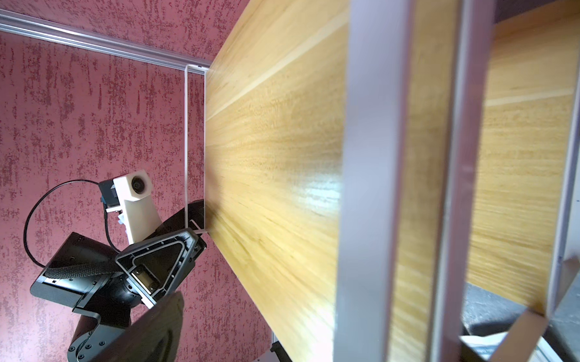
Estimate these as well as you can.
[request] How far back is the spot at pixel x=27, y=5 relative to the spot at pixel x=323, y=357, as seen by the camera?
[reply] 34.9 cm.
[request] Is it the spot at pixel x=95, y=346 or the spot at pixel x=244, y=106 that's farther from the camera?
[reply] The spot at pixel x=95, y=346.
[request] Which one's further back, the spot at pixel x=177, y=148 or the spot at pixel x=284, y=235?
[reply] The spot at pixel x=177, y=148.
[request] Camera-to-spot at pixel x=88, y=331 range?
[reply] 26.5 cm.
